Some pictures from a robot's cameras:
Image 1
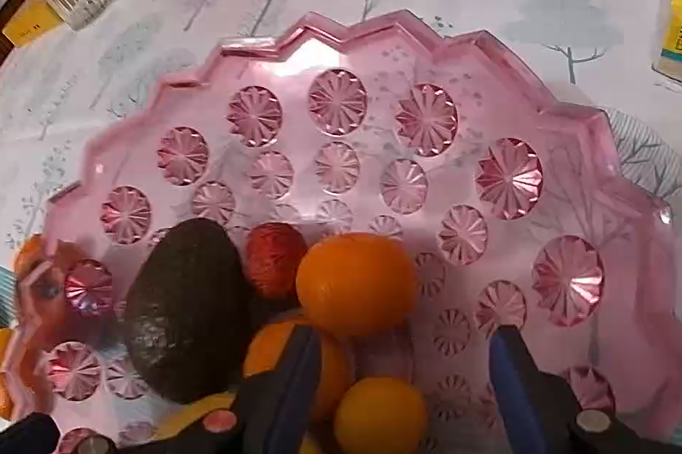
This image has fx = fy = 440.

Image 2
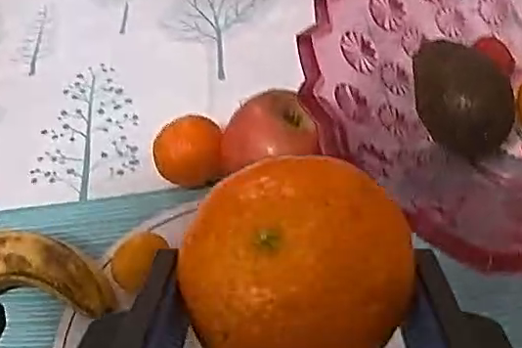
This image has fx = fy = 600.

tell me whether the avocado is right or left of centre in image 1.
Left
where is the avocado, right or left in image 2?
Right
